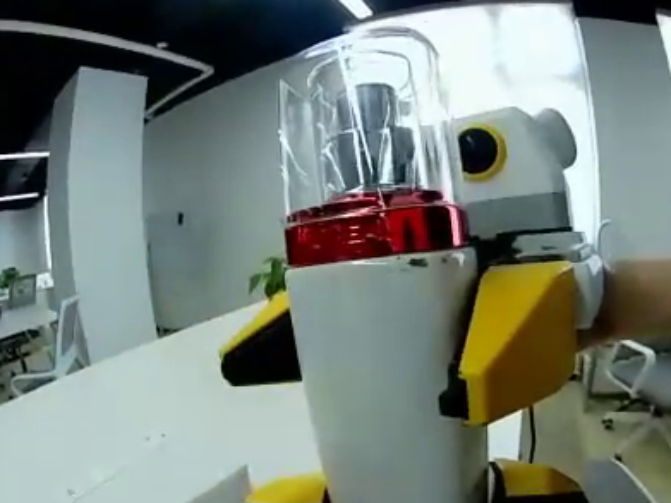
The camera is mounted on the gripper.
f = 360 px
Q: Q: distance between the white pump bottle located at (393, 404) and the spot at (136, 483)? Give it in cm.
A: approximately 59.0 centimetres
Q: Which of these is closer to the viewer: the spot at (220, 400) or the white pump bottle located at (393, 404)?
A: the white pump bottle located at (393, 404)
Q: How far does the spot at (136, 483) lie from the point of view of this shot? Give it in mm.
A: approximately 424 millimetres
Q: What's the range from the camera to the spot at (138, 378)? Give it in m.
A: approximately 0.842 metres
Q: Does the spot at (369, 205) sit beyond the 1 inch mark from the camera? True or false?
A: true
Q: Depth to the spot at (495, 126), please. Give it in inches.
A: approximately 6.0 inches
